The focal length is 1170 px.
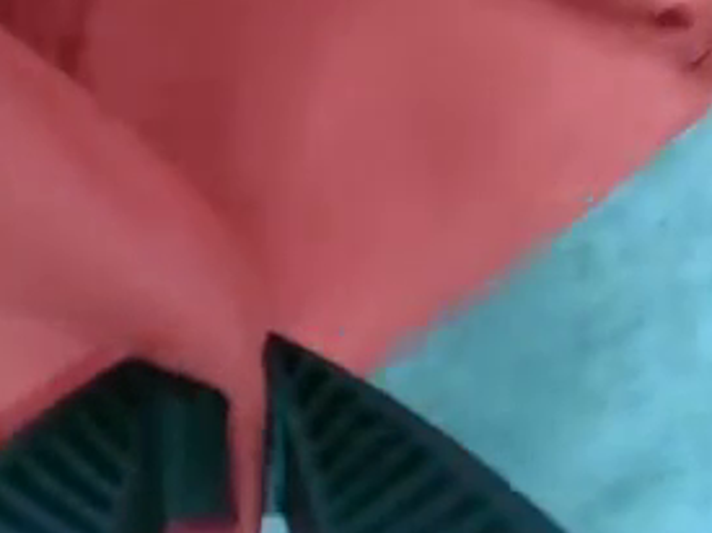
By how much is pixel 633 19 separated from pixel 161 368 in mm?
105

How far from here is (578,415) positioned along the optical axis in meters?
0.235

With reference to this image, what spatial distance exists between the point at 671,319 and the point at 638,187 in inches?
1.08

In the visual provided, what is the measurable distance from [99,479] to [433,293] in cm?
9.9

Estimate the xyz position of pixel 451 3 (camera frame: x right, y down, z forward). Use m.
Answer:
(0.015, -0.041, 0.181)

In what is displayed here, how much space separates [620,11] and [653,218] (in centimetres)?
4.9

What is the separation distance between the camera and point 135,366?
12.3cm

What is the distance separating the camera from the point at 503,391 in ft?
0.763

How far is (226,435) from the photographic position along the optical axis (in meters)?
0.124

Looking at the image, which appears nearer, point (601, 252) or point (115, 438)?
point (115, 438)

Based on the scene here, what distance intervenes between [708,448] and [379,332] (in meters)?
0.081

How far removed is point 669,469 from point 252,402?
13.6 cm

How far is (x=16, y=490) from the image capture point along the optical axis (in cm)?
10.3

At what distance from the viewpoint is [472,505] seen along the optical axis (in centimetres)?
10.2

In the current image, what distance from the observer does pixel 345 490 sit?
0.106 m

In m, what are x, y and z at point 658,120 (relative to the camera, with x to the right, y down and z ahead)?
(0.049, -0.024, 0.192)

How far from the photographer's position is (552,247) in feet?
0.732

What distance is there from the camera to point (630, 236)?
0.223m

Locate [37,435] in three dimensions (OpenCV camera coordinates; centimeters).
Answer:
(-3.0, 1.6, 11.0)
